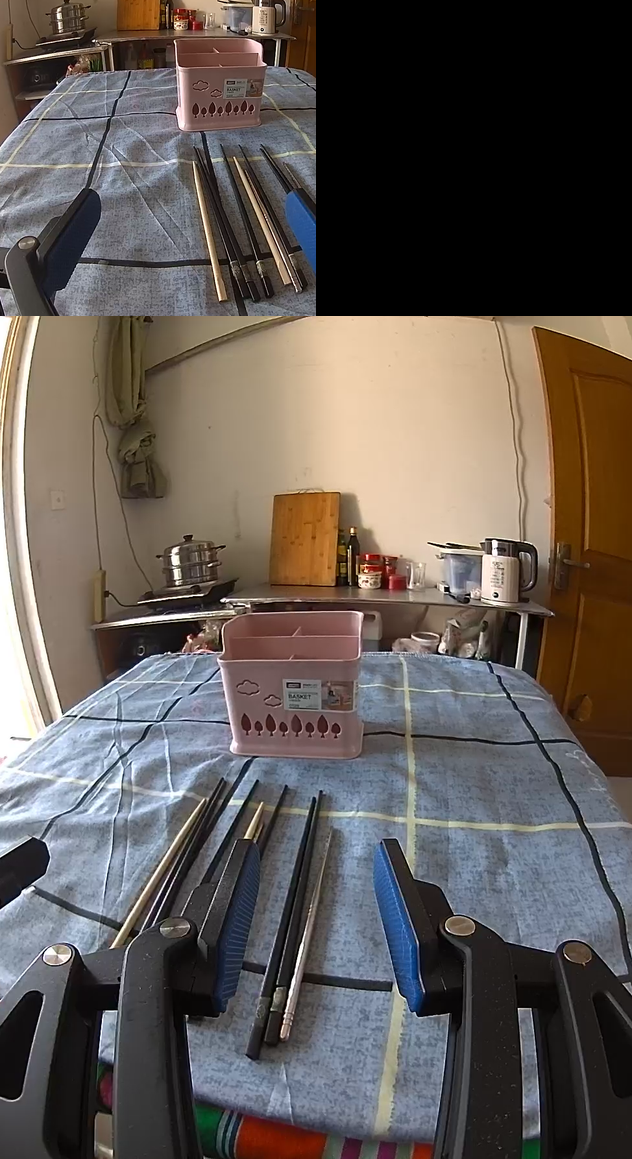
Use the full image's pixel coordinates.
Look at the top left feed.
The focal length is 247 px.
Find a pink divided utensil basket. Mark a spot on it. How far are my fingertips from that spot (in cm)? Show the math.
Where the fingertips would meet: at (193, 186), depth ≈ 13.1 cm
Pink divided utensil basket: at (220, 84), depth ≈ 39.0 cm
Ahead = object depth - fingertip depth = 39.0 - 13.1 = 25.9 cm
Right of the fingertips ≈ 4.2 cm
Down from the fingertips ≈ -9.5 cm
Total distance = √(ahead² + right² + down²) = √(25.9² + 4.2² + (-9.5)²) = 27.9 cm
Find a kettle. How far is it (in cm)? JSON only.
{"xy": [267, 16], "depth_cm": 130.9}
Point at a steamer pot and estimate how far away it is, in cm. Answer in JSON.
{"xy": [69, 18], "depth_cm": 130.6}
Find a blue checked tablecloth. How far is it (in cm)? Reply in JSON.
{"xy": [137, 146], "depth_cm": 36.7}
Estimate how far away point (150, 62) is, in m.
1.687
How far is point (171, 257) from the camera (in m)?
0.204
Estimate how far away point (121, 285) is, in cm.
17.3
